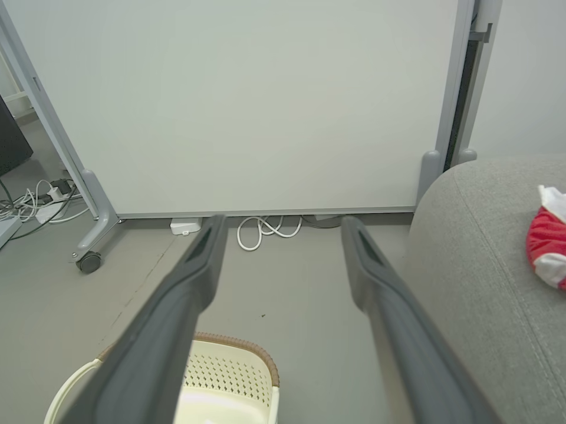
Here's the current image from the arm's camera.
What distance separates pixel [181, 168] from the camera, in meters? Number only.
0.788

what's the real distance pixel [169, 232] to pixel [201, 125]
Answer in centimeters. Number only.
40.1

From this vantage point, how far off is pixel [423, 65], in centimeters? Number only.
56.5

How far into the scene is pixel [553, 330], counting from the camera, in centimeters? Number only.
19.9

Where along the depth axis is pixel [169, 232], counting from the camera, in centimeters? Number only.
93.6

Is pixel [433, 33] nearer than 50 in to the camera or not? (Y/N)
Y

